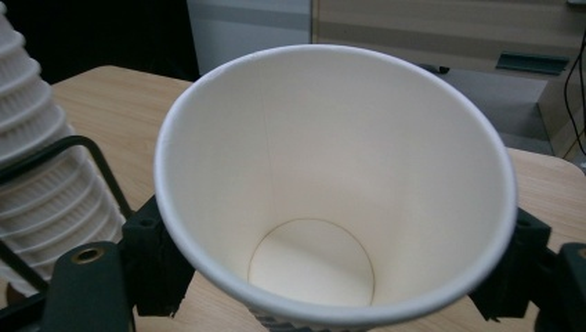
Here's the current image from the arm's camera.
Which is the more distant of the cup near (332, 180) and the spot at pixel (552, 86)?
The spot at pixel (552, 86) lies farther out.
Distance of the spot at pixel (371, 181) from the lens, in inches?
4.3 inches, roughly.
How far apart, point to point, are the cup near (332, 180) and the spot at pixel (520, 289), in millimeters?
Best guess: 68 millimeters.
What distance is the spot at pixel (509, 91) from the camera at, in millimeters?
Looks like 1747 millimeters.
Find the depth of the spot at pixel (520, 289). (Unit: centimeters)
6.9 centimeters.
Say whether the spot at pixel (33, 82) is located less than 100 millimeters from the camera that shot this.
No
